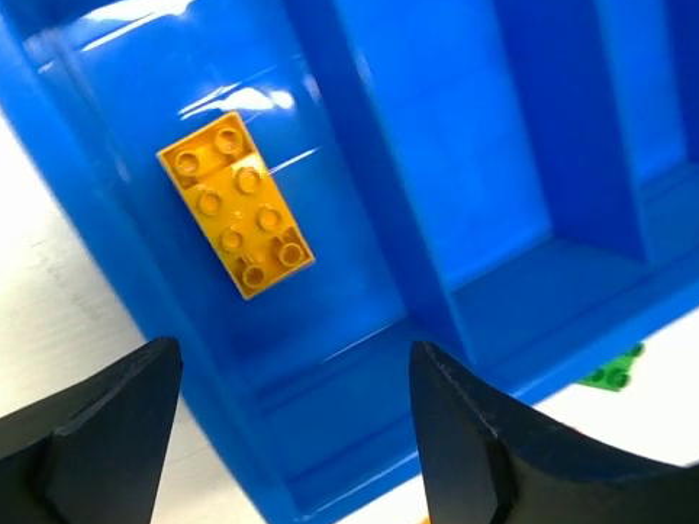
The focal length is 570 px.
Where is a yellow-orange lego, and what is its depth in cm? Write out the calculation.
Pixel: (222, 177)
Opposite edges: (196, 132), (279, 281)
Apparent size = √((279 - 196)² + (281 - 132)²) = 171 px
Physical size ≈ 6.2 cm
Depth = focal length · physical size / apparent size = 570 · 6.2 / 171 = 20.7 cm
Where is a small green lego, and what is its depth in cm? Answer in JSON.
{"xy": [611, 383], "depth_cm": 26.8}
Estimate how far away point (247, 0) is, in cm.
20.7
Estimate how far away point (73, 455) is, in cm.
8.6
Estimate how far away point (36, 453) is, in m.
0.077
